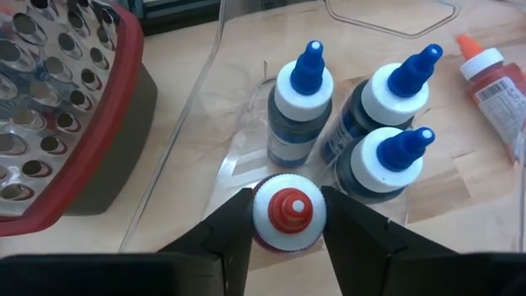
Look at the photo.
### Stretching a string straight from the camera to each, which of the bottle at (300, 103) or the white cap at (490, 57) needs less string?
The bottle

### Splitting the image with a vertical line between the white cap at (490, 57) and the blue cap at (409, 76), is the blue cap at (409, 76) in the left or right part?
Left

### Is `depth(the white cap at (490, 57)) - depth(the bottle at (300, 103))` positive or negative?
Positive

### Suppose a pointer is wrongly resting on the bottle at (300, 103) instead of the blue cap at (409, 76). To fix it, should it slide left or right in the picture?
Right

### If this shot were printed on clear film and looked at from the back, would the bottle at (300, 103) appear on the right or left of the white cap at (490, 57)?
Right

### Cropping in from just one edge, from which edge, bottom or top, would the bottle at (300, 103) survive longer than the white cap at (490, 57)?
Top

